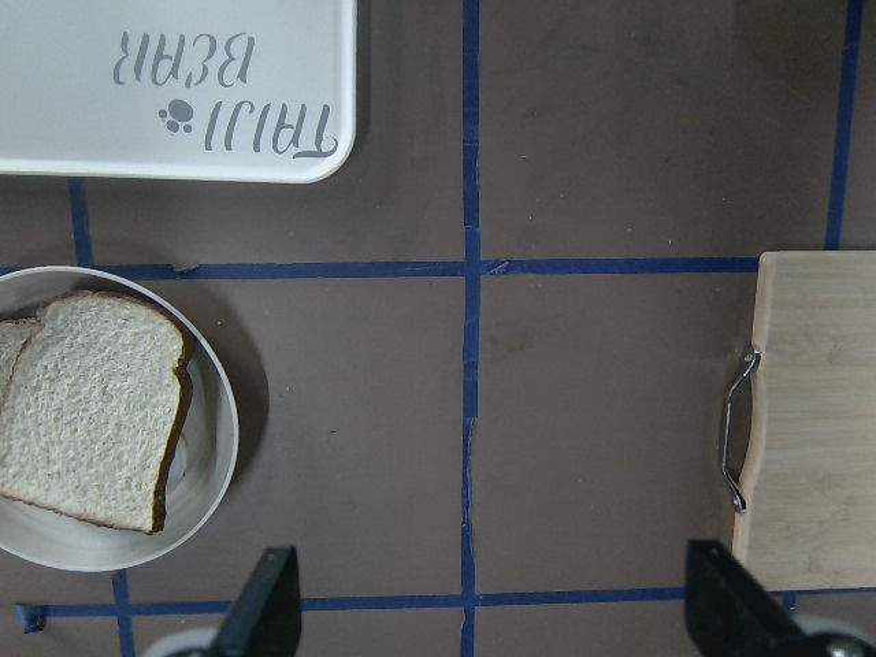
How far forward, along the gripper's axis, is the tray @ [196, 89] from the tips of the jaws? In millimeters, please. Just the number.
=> 240
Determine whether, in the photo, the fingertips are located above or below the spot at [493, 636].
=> Above.
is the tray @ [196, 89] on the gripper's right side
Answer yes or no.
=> No.
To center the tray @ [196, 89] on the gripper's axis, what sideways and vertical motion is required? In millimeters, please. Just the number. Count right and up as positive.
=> -161, 181
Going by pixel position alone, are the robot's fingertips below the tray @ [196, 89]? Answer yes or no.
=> Yes.
